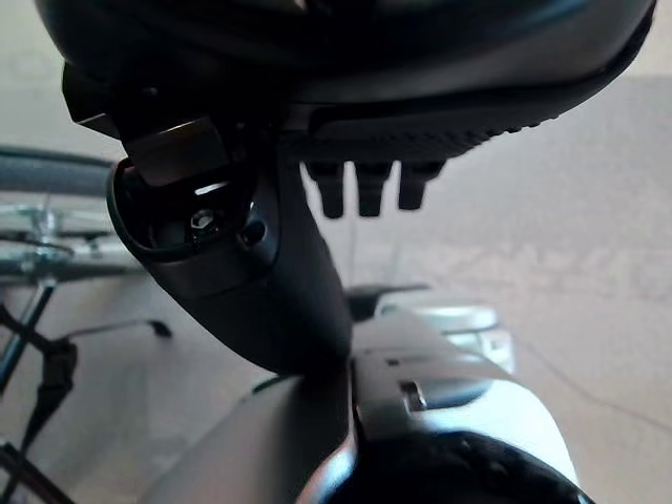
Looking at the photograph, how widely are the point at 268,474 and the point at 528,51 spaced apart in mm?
80

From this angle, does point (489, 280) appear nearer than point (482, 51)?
No

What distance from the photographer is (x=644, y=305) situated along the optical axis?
45.4 centimetres

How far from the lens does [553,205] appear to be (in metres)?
0.461

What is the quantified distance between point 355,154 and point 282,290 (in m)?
0.036

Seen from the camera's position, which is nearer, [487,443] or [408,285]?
[487,443]

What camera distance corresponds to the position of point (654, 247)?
45.2 cm

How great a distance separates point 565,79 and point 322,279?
5.6cm

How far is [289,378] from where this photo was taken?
0.287 feet

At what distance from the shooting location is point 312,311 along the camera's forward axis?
2.76 inches

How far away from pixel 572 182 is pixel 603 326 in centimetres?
21.5

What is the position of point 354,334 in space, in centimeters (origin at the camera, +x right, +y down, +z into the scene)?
(0.7, 2.5, 11.2)

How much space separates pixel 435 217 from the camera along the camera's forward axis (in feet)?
1.574

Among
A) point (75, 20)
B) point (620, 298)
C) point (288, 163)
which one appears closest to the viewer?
point (75, 20)

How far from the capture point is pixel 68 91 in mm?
48

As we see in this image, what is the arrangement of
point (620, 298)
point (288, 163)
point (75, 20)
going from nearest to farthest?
point (75, 20) < point (288, 163) < point (620, 298)

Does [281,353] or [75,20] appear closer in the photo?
[75,20]

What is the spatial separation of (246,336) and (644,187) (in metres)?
0.619

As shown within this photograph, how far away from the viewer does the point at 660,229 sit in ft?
1.478

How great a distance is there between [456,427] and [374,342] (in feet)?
0.123

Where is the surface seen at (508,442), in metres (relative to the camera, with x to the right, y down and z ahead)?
(0.045, 0.046, 0.082)

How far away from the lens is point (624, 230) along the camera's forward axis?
1.494 feet

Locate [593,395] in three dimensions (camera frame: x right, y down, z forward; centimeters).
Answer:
(38.4, 19.5, 46.3)
